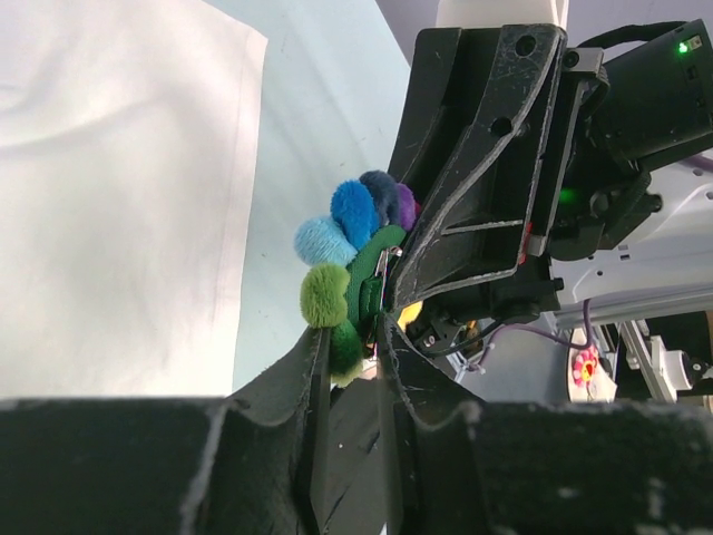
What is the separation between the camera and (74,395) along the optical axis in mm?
256

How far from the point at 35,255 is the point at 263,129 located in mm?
226

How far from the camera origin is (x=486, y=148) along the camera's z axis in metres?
0.166

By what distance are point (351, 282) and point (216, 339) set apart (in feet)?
0.747

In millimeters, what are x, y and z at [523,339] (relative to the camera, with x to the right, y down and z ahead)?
(266, 112, 710)

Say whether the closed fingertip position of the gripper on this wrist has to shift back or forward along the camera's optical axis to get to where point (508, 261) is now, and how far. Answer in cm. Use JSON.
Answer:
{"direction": "forward", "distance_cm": 4.8}

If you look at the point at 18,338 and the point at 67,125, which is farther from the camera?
the point at 67,125

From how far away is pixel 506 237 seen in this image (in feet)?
0.639

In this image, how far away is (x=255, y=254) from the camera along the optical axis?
1.233 feet

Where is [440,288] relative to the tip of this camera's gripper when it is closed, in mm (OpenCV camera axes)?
(34, -11, 26)

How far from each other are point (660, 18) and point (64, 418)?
0.749 metres

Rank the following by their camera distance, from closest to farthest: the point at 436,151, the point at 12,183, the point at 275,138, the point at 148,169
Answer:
the point at 436,151, the point at 12,183, the point at 148,169, the point at 275,138

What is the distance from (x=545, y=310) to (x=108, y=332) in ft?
1.360

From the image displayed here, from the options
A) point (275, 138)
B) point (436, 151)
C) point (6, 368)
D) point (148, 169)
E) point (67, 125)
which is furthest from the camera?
point (275, 138)

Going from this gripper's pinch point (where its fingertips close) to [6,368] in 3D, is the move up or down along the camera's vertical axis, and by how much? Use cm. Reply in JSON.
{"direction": "down", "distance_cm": 3.6}

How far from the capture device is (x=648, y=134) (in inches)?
8.89

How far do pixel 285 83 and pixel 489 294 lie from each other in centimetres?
32.2

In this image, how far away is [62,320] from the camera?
0.261 meters

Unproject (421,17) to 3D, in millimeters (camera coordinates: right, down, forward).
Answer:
(97, -403, 686)

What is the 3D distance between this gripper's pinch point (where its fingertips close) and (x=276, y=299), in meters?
0.242

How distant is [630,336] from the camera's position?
1.250 metres

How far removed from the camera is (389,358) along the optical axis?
0.338 feet

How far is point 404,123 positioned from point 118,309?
0.729 feet

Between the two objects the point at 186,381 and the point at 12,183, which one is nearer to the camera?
the point at 12,183

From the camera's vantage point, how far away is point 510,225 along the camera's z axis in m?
0.192

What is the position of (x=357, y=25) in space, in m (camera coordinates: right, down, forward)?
(-0.004, -0.332, 0.584)

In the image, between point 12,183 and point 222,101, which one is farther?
point 222,101
